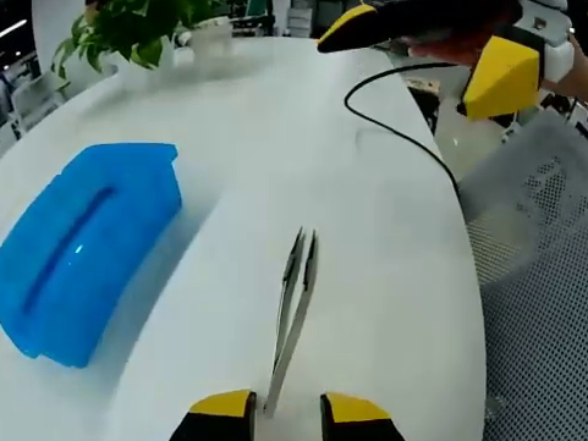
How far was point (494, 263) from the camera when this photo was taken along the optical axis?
0.187 m

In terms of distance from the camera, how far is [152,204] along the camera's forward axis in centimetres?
16.0

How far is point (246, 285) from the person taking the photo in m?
0.154

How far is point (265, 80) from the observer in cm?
46.3

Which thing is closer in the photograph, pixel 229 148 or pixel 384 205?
pixel 384 205

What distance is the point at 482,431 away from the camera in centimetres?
8.7

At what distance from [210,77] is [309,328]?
1.823 feet

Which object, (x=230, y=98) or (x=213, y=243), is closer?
(x=213, y=243)

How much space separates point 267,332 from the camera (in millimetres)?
134

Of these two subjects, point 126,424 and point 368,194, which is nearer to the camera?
point 126,424

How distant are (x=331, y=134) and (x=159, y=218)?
0.215 m

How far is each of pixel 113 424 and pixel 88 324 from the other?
2.43 inches

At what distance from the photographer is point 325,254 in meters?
0.174

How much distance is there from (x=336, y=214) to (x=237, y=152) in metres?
0.127

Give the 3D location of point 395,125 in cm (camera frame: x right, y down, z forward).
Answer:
(14.9, -14.8, 34.8)

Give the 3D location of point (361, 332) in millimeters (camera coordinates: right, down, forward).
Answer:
(40, 65, 137)

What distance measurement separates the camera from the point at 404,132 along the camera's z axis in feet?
1.090

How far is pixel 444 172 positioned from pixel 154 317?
323 mm

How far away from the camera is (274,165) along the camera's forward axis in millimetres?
244

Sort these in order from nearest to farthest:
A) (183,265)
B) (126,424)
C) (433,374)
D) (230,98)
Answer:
1. (126,424)
2. (433,374)
3. (183,265)
4. (230,98)

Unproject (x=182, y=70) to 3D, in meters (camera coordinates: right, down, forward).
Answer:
(-0.299, -0.435, 0.583)

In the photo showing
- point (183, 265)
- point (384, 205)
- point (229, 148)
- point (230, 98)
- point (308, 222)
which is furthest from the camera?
point (230, 98)

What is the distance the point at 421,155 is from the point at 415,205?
4.36 inches
